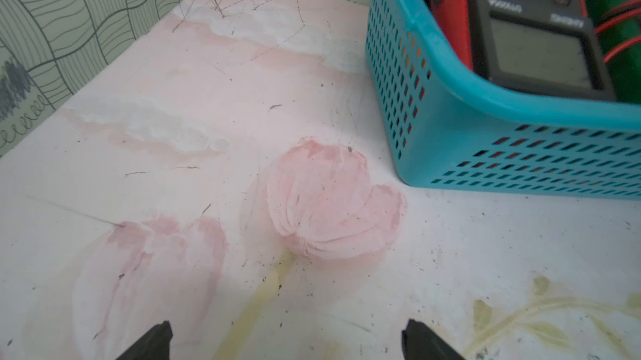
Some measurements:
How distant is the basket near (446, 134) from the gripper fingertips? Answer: 0.13 m
